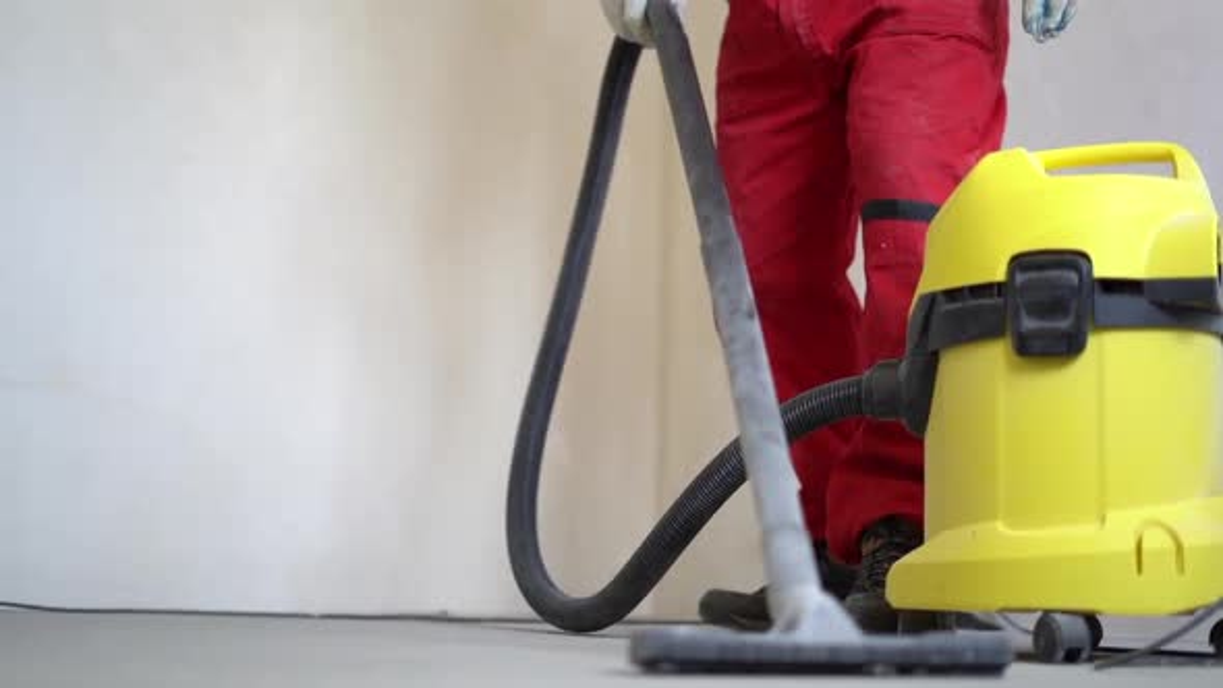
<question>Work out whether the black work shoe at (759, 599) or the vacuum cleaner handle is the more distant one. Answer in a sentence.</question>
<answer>The black work shoe is the farther one.</answer>
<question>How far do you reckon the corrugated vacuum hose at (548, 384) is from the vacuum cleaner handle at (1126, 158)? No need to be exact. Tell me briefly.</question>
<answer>Straight line: 3 ft.</answer>
